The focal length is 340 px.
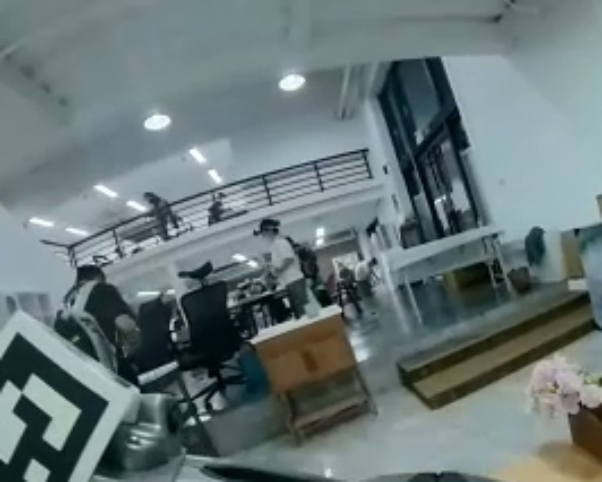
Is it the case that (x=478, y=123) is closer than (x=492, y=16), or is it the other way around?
(x=492, y=16)

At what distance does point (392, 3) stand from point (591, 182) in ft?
6.832

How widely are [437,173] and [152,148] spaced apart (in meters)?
4.769

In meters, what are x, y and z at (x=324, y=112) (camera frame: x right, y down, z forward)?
(0.315, -2.171, 5.895)

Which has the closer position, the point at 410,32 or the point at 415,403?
the point at 415,403

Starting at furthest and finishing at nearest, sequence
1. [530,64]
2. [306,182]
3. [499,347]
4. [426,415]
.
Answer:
[306,182] → [530,64] → [499,347] → [426,415]

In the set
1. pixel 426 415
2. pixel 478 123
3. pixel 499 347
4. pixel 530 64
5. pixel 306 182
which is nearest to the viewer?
pixel 426 415

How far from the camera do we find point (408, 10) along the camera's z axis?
8.123ft

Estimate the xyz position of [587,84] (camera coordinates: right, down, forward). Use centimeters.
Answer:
(195.4, -130.1, 188.8)

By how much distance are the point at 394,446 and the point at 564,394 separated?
1347 millimetres

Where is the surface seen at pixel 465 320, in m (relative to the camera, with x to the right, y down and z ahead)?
(1.345, 0.650, 2.579)

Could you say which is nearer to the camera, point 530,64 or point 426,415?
point 426,415

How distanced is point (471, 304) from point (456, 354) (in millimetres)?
1118

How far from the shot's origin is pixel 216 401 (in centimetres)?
281.1

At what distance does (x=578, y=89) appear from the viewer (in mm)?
1983

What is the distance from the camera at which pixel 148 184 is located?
6.235 meters

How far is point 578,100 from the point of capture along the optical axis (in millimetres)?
2015

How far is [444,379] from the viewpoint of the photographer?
1.895 meters

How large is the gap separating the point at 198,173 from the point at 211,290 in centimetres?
336.3

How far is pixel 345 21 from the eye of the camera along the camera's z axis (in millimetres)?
2548

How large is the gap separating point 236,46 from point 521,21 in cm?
233.7

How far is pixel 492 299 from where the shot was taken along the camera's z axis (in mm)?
2845

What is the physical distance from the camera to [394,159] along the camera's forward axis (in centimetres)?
549.7
